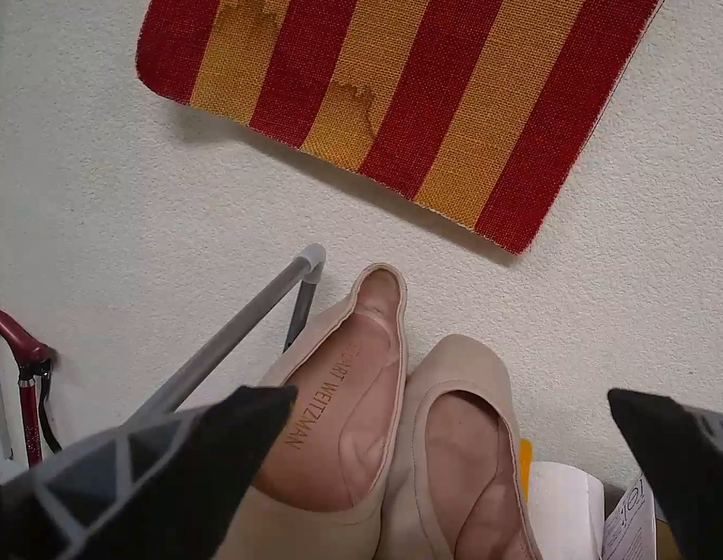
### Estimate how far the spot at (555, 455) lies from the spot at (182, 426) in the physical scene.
0.462 m

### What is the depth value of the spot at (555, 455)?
0.475 m

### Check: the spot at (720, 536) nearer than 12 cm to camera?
yes

